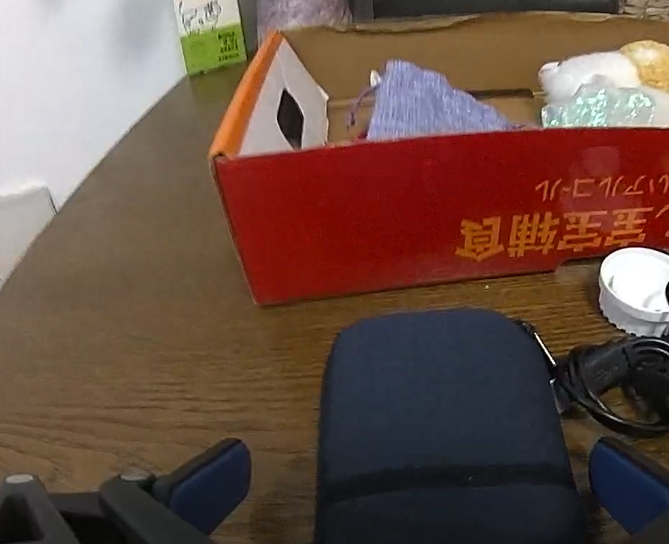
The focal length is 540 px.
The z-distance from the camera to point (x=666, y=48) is 0.308 m.
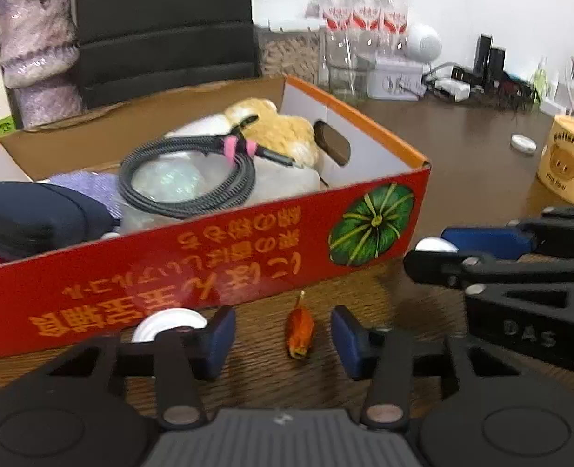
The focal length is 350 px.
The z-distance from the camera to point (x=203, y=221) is 0.147 m.
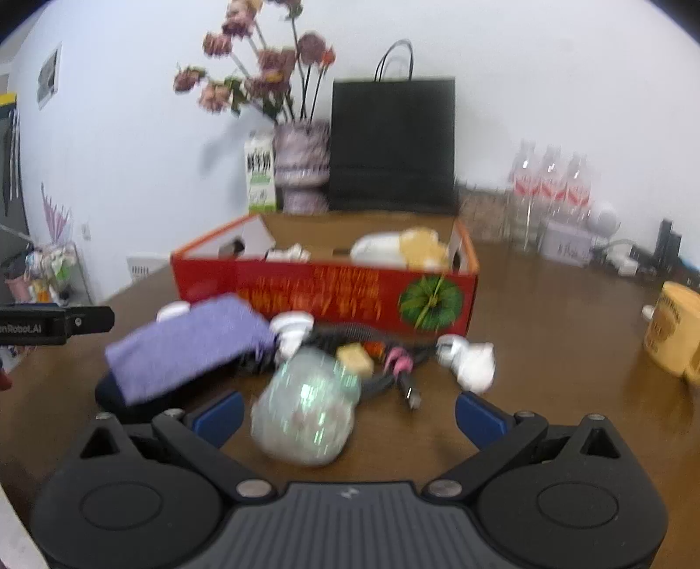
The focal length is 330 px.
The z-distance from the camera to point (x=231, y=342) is 0.253 m.
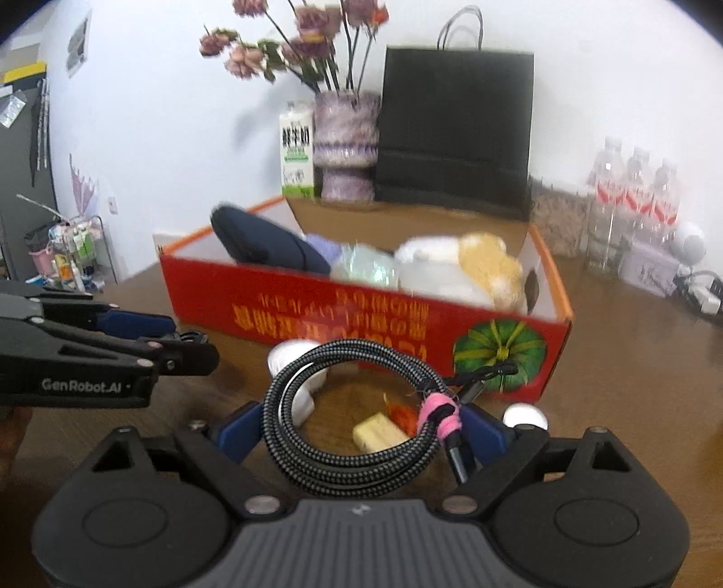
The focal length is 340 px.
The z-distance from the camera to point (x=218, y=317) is 0.268 m.
